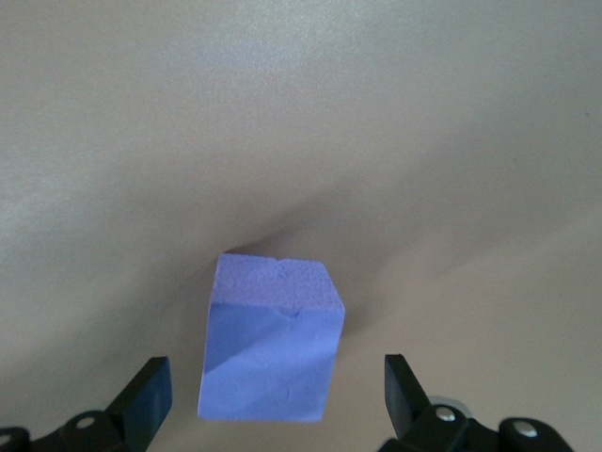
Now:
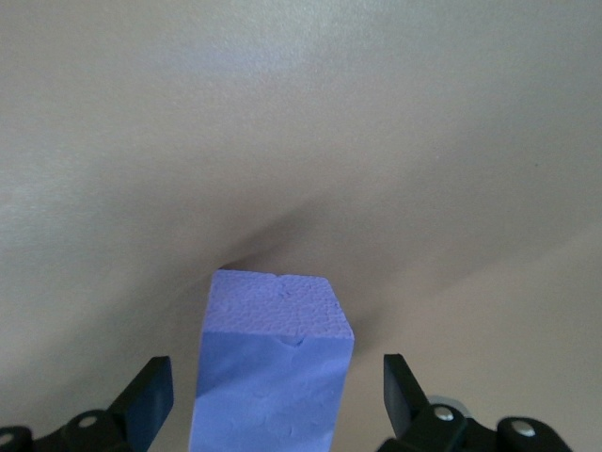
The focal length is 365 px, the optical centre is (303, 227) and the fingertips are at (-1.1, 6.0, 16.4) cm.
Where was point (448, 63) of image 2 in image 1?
[432, 66]
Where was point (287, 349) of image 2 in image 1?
[286, 320]
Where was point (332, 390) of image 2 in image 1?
[325, 357]
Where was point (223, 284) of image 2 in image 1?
[228, 266]
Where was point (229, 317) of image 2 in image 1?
[233, 292]
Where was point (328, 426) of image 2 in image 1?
[322, 390]
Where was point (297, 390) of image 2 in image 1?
[294, 357]
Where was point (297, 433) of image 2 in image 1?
[294, 396]
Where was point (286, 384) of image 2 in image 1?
[284, 352]
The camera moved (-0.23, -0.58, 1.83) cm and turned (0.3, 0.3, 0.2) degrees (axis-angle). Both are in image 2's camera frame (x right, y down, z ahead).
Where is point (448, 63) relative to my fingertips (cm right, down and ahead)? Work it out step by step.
Same point in image 1: (432, 66)
Lens distortion: small
Corrected for the turn = (432, 66) rotated by (-0.3, -0.3, -0.2) degrees = (429, 68)
Disparity in x = 429 − 448 = -19 px
Pixels from centre = 429 − 303 = 126 px
Depth = (focal length × move right − pixels from centre × move ahead) ÷ disparity = (365 × (-0.23) − 126 × 1.83) ÷ (-19) = (-83.95 − 230.58) ÷ (-19) = -314.53 ÷ (-19) = 16.6 cm
Right of the camera = (x − centre x) × depth ÷ focal length = (448 − 303) × 16.6 ÷ 365 = 6.6 cm
Down from the camera = (y − centre y) × depth ÷ focal length = (63 − 227) × 16.6 ÷ 365 = -7.5 cm
Offset = (right, down, depth) − fingertips = (6.6, -7.5, 16.6) − (-1.1, 6.0, 16.4) = (7.7, -13.5, 0.2) cm
Would closing now pinch that exact spot? no
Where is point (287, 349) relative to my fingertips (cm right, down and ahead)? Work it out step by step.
Same point in image 1: (286, 320)
Lens distortion: small
Corrected for the turn = (286, 320) rotated by (-0.3, -0.3, -0.2) degrees = (284, 322)
Disparity in y = 322 − 349 = -27 px
Pixels from centre = 322 − 227 = 95 px
Depth = (focal length × move down − pixels from centre × move ahead) ÷ disparity = (365 × (-0.58) − 95 × 1.83) ÷ (-27) = (-211.7 − 173.85) ÷ (-27) = -385.55 ÷ (-27) = 14.3 cm
Right of the camera = (x − centre x) × depth ÷ focal length = (287 − 303) × 14.3 ÷ 365 = -0.6 cm
Down from the camera = (y − centre y) × depth ÷ focal length = (349 − 227) × 14.3 ÷ 365 = 4.8 cm
Offset = (right, down, depth) − fingertips = (-0.6, 4.8, 14.3) − (-1.1, 6.0, 16.4) = (0.5, -1.2, -2.1) cm
Would closing now pinch that exact spot? maybe
